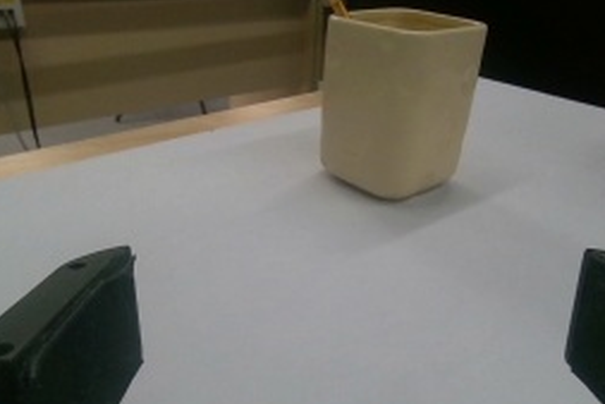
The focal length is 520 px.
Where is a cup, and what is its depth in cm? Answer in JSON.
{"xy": [400, 68], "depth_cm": 30.4}
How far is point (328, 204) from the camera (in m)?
0.350
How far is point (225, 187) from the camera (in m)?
0.369
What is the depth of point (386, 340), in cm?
24.0
